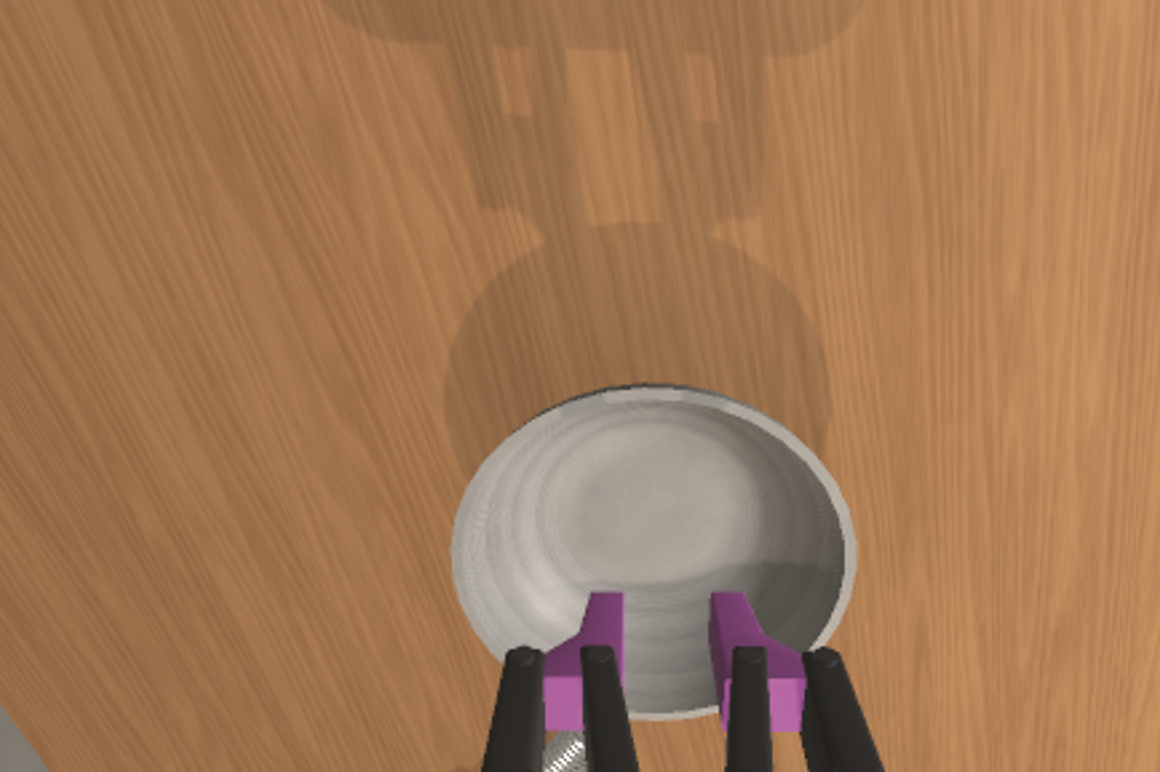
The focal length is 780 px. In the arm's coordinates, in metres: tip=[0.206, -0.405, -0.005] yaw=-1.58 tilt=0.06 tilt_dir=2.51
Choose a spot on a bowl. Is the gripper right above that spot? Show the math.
Bowl: pixel (653, 535)
Going straight down, the gripper lands at: (663, 487)
Gap right in the picture ≈ -0.003 m
Gap up in the picture ≈ -0.017 m
Picture right, in the arm's axes = (cos(yaw), sin(yaw)) = (cos(-1.58), sin(-1.58)) = (-0.009, -1.000)
Picture up, in the arm's axes = (-sin(yaw), cos(yaw)) = (1.000, -0.009)
Move = gap right · picture right + gap up · picture up = -0.003 · (-0.009, -1.000) + (-0.017) · (1.000, -0.009) = (-0.017, 0.003) m
Target = tip + move = (0.206, -0.405) + (-0.017, 0.003) = (0.189, -0.402) m
Length of the move = √((-0.017)² + 0.003²) = 0.017 m
Lined up (within 0.02 m)? 0.017 < 0.02, so yes
